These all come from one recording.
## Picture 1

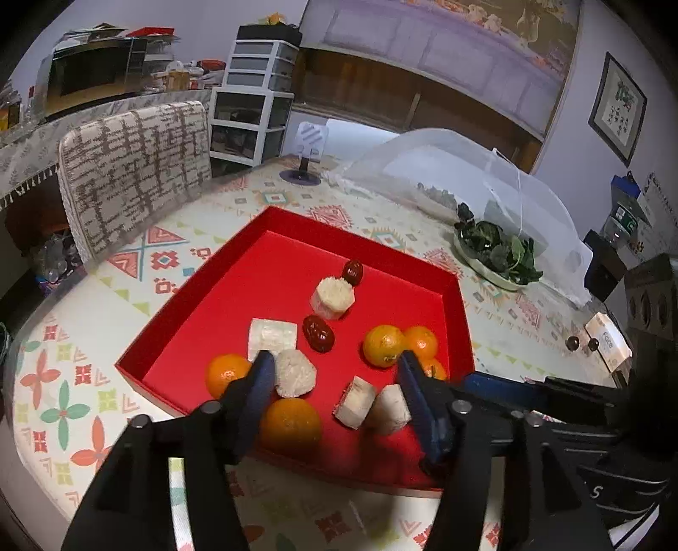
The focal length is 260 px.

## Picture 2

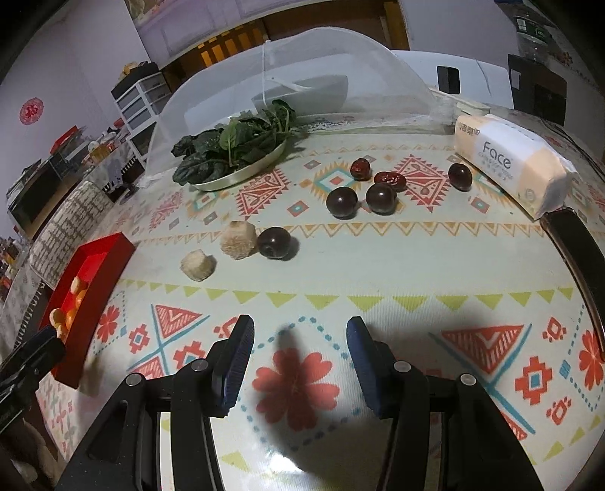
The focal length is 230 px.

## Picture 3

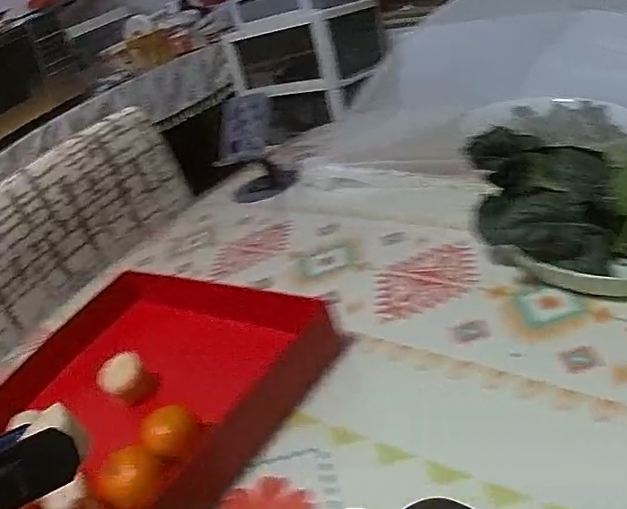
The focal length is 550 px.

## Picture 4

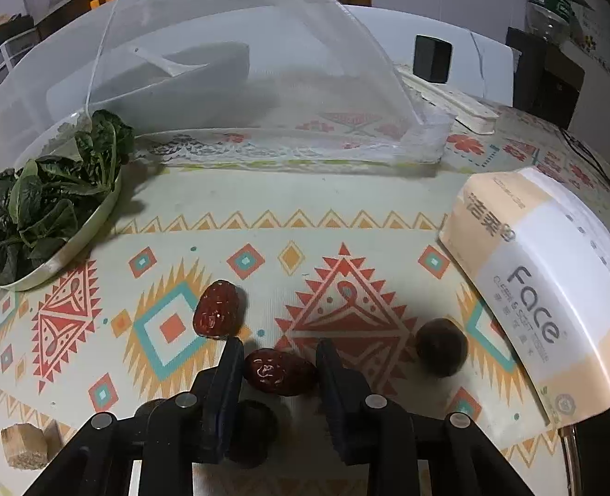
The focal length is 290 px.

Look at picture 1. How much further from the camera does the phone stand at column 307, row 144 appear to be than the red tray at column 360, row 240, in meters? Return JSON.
{"answer_m": 0.137}
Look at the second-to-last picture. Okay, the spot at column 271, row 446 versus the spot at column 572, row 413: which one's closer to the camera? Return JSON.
{"answer": "spot at column 572, row 413"}
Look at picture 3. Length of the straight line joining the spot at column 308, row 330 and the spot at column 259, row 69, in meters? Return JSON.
{"answer_m": 1.505}
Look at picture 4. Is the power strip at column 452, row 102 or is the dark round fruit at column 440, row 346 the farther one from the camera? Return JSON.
{"answer": "power strip"}
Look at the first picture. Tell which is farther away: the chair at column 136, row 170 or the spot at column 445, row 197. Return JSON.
{"answer": "spot at column 445, row 197"}
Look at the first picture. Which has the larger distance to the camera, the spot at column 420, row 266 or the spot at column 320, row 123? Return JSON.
{"answer": "spot at column 320, row 123"}
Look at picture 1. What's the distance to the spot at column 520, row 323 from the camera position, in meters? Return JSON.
{"answer_m": 0.318}
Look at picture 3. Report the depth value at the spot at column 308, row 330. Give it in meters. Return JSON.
{"answer_m": 0.310}
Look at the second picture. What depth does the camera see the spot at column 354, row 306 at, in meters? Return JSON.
{"answer_m": 0.148}
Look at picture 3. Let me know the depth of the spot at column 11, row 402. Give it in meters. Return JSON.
{"answer_m": 0.382}
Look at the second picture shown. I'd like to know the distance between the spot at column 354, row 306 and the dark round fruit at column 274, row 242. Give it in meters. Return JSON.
{"answer_m": 0.077}
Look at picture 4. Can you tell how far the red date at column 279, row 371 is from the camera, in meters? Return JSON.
{"answer_m": 0.105}
